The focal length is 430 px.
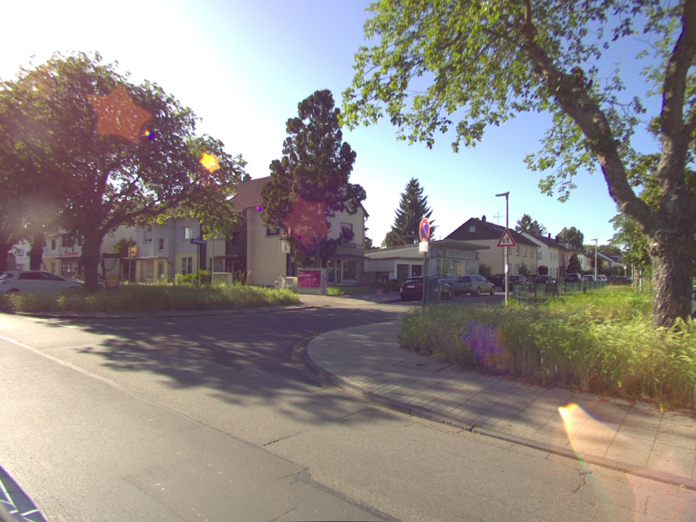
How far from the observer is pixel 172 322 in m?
13.3

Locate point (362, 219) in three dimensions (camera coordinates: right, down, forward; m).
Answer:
(1.31, -3.64, 39.50)

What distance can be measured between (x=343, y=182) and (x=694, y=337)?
79.3ft

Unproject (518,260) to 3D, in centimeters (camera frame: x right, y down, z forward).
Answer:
(2591, -7, 6661)

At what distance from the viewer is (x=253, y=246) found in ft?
115

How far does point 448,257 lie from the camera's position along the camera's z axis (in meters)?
44.3

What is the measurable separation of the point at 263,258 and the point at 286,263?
261 centimetres

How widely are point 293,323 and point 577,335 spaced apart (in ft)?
27.5

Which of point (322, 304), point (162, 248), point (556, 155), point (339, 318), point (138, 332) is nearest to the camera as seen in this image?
point (556, 155)

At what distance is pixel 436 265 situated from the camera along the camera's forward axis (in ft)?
140

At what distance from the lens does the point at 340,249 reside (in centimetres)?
3671

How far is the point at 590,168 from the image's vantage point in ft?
33.2

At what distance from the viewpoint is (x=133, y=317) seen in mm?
14820

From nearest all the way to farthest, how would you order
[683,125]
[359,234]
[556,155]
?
[683,125], [556,155], [359,234]

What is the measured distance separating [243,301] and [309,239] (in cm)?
1005

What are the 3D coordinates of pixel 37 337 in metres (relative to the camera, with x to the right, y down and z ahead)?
(-7.12, 1.70, 9.78)

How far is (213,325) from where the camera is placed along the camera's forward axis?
12491 mm

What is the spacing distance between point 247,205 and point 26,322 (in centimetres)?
2343

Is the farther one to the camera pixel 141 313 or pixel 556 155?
pixel 141 313

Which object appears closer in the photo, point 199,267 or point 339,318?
point 339,318

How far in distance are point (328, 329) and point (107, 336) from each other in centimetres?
550

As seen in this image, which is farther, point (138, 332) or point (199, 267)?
point (199, 267)

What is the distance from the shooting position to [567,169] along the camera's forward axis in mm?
9562
